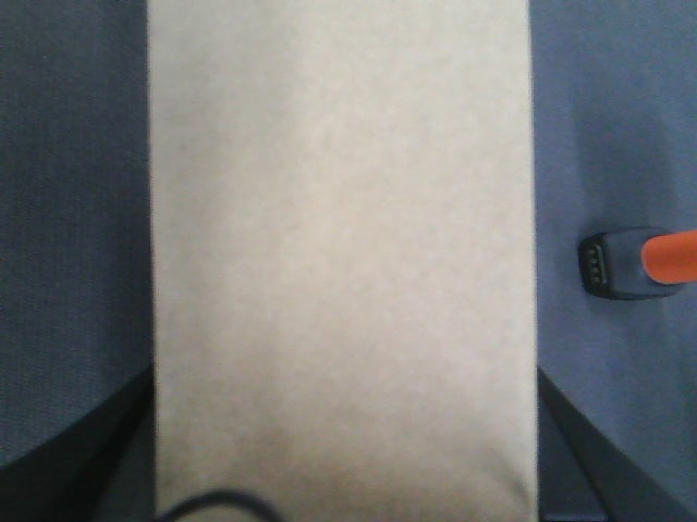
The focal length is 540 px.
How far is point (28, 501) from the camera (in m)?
0.060
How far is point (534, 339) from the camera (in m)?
0.079
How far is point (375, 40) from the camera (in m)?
0.078
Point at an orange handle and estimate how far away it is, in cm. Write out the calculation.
Location: (669, 256)
Opposite edges: (669, 234), (669, 283)
Apparent span = 283 − 234 = 49 px
Real span ≈ 3.1 cm
Distance from the camera = focal length × real span ÷ apparent span = 540 × 3.1 ÷ 49 = 34.2 cm
